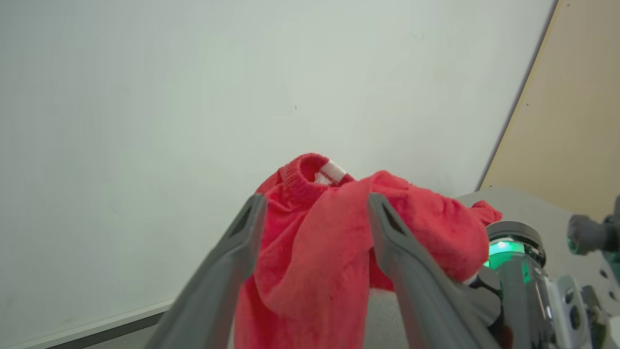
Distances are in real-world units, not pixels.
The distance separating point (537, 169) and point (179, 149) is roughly 1744 millimetres.
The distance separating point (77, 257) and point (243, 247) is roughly 653 millimetres.
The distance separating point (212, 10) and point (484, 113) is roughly 1358 millimetres.
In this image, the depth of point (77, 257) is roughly 508 millimetres.
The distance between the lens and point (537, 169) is 1357 millimetres.
